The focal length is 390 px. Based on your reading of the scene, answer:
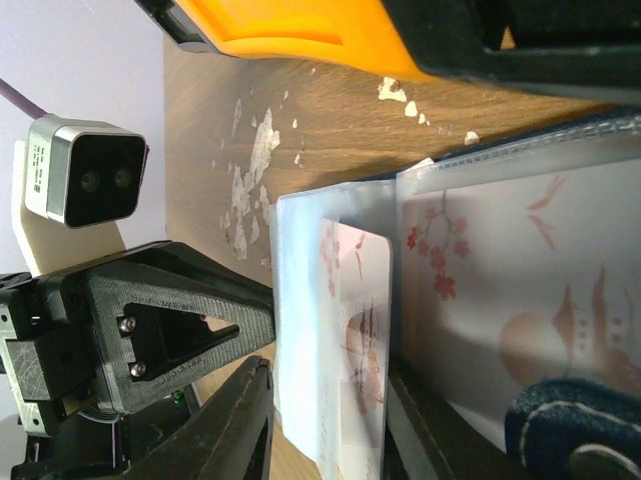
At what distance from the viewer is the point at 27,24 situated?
0.55 m

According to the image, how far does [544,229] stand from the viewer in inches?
2.45

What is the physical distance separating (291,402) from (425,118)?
0.355 feet

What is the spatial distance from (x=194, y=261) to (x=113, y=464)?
0.30 meters

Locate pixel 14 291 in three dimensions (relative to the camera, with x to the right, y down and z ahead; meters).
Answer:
(-0.119, 0.019, 0.149)

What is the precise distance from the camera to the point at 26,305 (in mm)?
153

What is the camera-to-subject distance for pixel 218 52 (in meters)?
0.15

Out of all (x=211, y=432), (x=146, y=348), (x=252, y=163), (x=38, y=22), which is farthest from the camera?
(x=38, y=22)

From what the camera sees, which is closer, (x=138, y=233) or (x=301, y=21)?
(x=301, y=21)

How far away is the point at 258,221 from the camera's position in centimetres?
22.0

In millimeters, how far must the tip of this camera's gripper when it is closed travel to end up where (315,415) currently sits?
39

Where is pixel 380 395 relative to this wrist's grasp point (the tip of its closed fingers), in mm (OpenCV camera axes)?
(13, 3, -5)

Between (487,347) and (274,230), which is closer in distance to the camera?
(487,347)

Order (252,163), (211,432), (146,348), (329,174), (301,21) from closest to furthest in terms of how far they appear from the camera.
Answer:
(211,432), (301,21), (329,174), (146,348), (252,163)

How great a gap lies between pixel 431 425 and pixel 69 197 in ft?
0.53

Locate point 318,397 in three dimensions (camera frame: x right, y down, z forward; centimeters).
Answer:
(-0.1, 5.0, 12.4)

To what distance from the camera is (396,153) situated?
0.11 m

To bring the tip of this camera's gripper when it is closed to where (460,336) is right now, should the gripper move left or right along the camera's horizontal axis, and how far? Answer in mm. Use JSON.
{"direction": "right", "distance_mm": 27}

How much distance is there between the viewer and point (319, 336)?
123 mm

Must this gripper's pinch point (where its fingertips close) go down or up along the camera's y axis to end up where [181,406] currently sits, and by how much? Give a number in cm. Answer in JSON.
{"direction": "down", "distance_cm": 14.6}

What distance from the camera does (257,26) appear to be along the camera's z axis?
108 millimetres

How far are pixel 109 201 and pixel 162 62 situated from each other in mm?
544

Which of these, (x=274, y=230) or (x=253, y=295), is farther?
(x=253, y=295)

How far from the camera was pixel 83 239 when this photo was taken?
191 millimetres

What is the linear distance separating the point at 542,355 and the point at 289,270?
0.10 m

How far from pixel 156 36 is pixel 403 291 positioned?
0.68 meters

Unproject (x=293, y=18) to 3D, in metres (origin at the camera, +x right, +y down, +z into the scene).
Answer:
(-0.006, -0.048, 0.084)
